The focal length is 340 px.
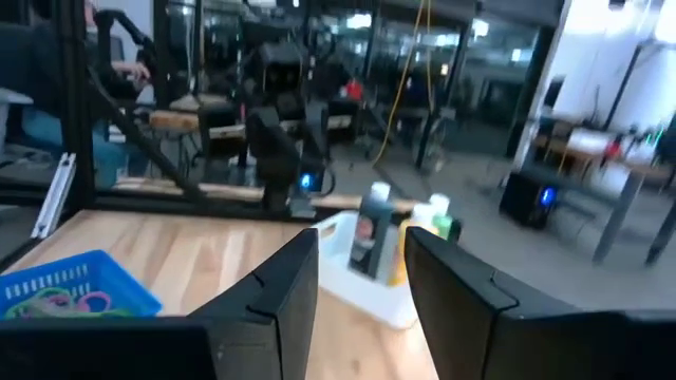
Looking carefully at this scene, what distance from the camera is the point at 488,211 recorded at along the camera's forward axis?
3.791 m

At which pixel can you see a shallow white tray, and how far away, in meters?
[359, 290], 0.481 meters

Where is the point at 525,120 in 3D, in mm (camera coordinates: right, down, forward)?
(2698, -977, 4870)

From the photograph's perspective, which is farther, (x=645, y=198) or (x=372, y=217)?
(x=645, y=198)

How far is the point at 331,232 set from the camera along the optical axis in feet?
1.948

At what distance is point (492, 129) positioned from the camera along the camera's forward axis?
16.069ft

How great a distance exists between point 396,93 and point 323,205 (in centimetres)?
409.0

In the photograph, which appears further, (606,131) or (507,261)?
(606,131)

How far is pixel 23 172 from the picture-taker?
678mm

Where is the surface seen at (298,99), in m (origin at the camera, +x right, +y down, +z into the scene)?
(-0.044, -0.105, 0.403)

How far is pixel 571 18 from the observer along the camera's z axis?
404.2cm

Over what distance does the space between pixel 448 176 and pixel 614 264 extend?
7.560ft

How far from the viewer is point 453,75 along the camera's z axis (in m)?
4.601

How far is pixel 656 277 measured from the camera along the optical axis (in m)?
2.880

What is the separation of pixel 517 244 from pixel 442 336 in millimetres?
3393

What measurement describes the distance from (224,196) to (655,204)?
4150mm

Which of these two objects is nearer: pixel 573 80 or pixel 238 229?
pixel 238 229

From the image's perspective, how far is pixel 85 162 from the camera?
0.609 m
